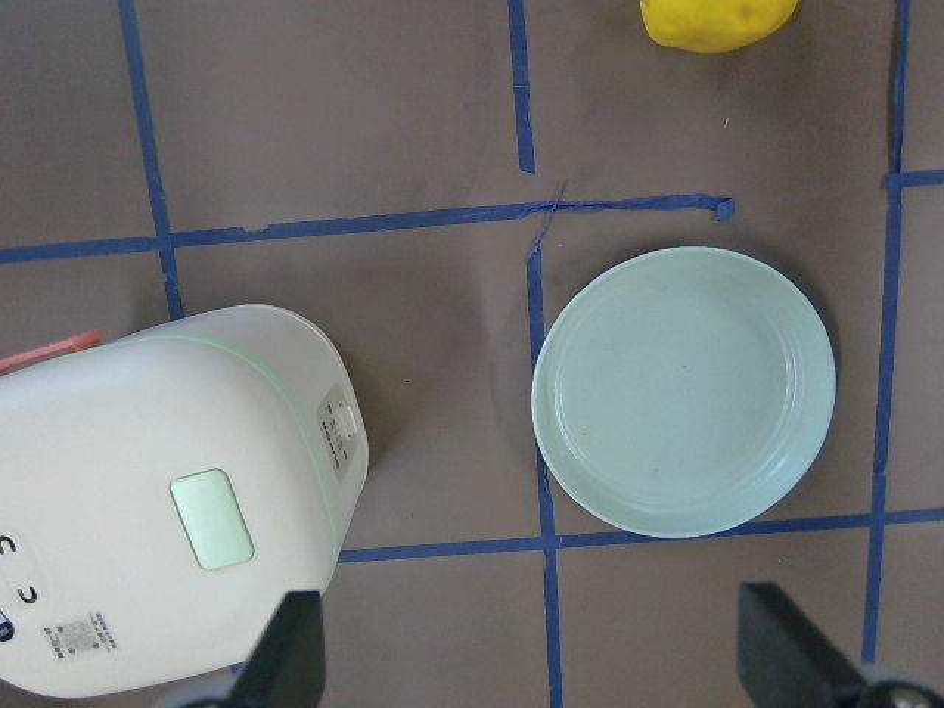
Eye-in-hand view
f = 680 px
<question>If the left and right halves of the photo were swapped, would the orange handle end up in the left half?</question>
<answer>no</answer>
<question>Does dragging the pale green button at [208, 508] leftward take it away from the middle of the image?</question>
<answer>yes</answer>
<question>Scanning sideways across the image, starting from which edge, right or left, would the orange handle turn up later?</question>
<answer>right</answer>
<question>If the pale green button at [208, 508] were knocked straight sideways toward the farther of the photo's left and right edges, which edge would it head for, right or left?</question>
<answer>right</answer>
